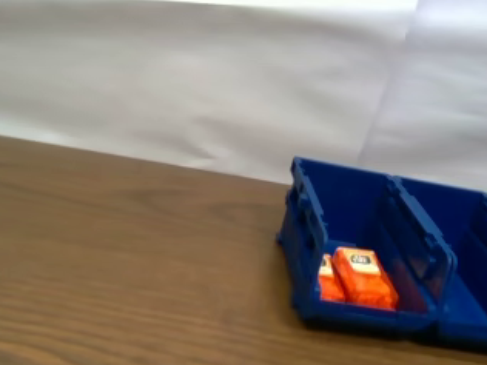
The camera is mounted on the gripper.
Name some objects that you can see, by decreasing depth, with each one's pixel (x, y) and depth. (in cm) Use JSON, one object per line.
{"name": "orange snack packet", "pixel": [364, 281], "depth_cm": 40.4}
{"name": "orange snack packet", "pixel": [332, 290], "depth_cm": 40.4}

